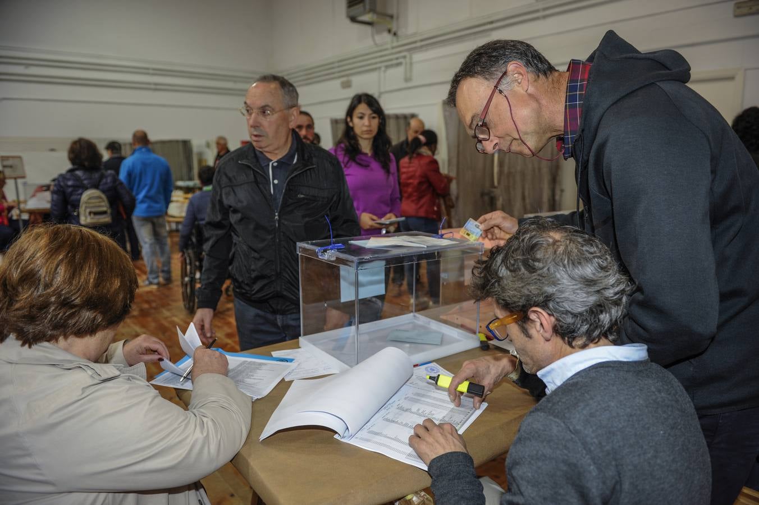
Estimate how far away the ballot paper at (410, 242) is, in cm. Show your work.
Edges: (352, 242), (454, 241)
True size: about 37.3 cm
Size in pixels = sqrt((454 - 352)^2 + (242 - 241)^2) = 102 px
Focal length: about 500 px
Depth = focal length * true size / size in pixels = 500 * 37.3 / 102 = 182.8 cm
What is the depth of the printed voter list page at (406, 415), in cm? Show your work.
Edges: (447, 371), (370, 451)
True size: about 28.0 cm
Size in pixels = sqrt((447 - 370)^2 + (451 - 371)^2) = 111 px
Depth = focal length * true size / size in pixels = 500 * 28.0 / 111 = 126.1 cm
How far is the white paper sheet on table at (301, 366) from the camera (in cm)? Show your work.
Edges: (284, 376), (339, 370)
True size: about 17.9 cm
Size in pixels = sqrt((339 - 284)^2 + (376 - 370)^2) = 55 px
Depth = focal length * true size / size in pixels = 500 * 17.9 / 55 = 162.7 cm
